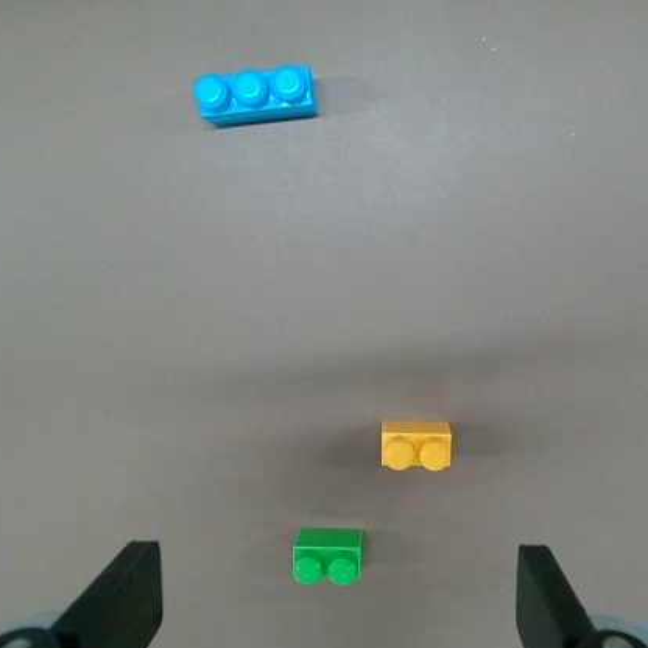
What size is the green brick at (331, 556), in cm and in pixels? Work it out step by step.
True span ≈ 6.4 cm
Endpoints: (293, 556), (362, 556)
Span in pixels = 362 - 293 = 69 px
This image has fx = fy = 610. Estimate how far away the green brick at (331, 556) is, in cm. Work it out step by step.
Distance from the camera = focal length * true span / span in pixels = 610 * 6.4 / 69 = 56.6 cm
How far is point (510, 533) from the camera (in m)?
0.593
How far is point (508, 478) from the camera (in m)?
0.584
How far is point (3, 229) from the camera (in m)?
0.549
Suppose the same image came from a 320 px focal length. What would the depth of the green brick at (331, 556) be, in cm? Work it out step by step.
Distance from the camera = focal length * true span / span in pixels = 320 * 6.4 / 69 = 29.7 cm
